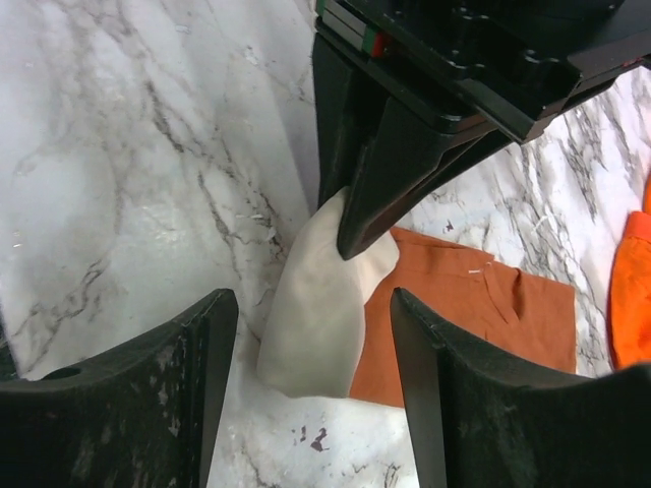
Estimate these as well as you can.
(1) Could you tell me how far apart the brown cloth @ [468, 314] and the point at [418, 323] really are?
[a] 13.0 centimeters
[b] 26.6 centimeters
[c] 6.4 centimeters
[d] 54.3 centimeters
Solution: [a]
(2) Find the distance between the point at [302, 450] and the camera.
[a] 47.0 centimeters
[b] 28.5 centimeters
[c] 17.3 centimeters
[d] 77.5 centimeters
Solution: [c]
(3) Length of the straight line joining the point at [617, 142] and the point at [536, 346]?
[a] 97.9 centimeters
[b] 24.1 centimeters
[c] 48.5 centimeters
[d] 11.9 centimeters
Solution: [b]
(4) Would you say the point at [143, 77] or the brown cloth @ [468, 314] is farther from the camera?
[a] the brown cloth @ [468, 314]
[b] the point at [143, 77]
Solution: [a]
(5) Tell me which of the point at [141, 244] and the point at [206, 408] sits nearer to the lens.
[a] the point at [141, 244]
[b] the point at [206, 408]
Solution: [b]
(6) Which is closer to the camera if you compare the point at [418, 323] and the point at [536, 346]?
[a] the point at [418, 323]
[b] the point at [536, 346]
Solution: [a]
